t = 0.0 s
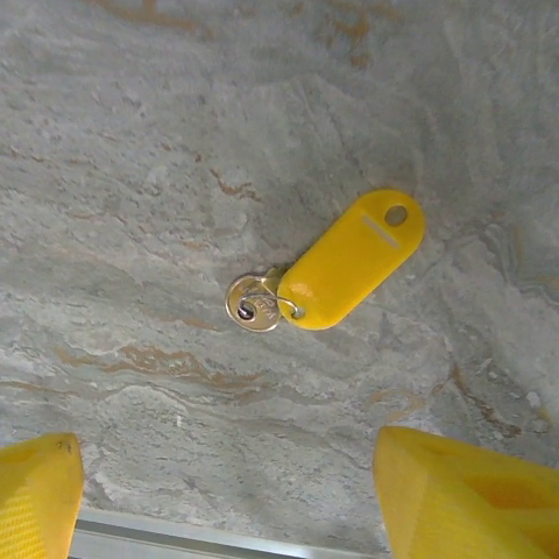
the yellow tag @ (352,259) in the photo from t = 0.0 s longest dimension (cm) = 4.9
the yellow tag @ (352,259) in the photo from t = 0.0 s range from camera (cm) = 12.8
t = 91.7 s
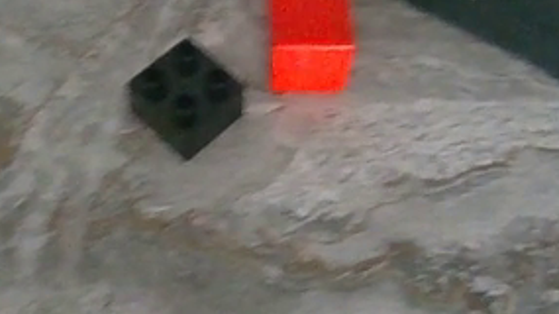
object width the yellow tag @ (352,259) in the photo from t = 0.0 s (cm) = 2.2
